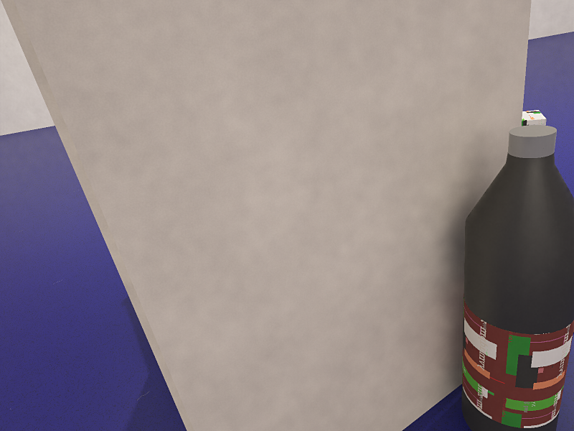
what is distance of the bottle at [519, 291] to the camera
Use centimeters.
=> around 30.5 centimeters
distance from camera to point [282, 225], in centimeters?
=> around 26.6 centimeters
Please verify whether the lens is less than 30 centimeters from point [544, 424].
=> no
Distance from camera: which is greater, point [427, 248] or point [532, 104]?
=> point [532, 104]
